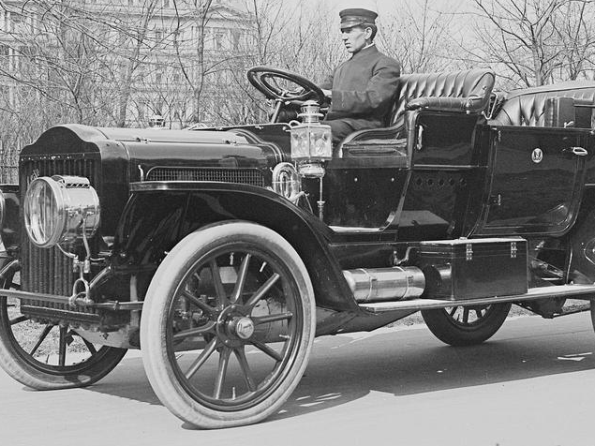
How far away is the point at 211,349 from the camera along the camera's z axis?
15.7ft

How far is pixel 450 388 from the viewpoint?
5.89m

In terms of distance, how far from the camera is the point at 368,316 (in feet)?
17.8

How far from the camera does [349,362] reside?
22.5 ft

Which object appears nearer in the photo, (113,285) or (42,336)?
(113,285)

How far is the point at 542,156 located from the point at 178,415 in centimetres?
290

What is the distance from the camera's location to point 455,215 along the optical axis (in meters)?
6.02

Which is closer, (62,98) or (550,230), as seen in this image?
(550,230)

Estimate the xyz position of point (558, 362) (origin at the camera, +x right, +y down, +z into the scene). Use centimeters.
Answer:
(178, 95, 683)

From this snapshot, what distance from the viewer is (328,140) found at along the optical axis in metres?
5.44

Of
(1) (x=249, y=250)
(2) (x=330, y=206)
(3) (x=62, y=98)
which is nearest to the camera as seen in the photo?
(1) (x=249, y=250)

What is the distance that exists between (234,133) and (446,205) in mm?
1329

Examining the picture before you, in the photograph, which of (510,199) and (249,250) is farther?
(510,199)

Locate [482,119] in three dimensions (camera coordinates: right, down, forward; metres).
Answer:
(1.10, -0.62, 5.97)

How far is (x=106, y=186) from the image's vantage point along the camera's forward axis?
16.3 ft

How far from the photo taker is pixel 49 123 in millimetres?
14389

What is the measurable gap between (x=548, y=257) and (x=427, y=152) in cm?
143

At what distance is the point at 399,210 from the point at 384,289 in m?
0.53

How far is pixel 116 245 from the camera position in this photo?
192 inches

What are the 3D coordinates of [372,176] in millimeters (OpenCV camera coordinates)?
(431, -267, 5750)

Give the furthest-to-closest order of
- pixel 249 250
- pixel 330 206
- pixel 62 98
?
1. pixel 62 98
2. pixel 330 206
3. pixel 249 250

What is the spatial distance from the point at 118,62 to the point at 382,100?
695 cm

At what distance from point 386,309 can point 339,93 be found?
64.6 inches
